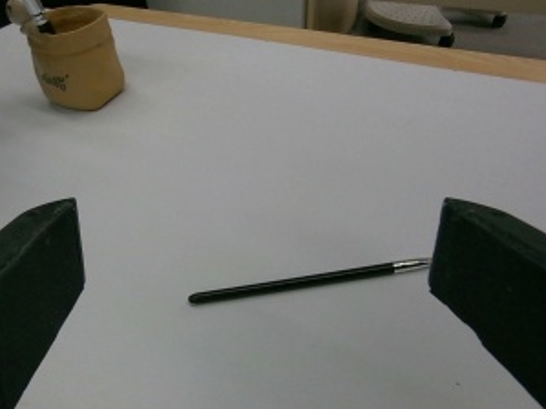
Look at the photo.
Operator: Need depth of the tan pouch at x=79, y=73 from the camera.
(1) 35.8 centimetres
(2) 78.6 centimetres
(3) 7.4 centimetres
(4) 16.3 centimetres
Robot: 1
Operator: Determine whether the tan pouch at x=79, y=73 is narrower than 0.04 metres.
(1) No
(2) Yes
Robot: 1
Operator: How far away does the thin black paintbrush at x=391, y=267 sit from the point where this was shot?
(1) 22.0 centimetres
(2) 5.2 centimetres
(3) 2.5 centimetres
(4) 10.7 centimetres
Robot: 1
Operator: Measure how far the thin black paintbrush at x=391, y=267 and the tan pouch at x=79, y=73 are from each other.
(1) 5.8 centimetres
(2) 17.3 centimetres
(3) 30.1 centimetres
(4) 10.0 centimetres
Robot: 3
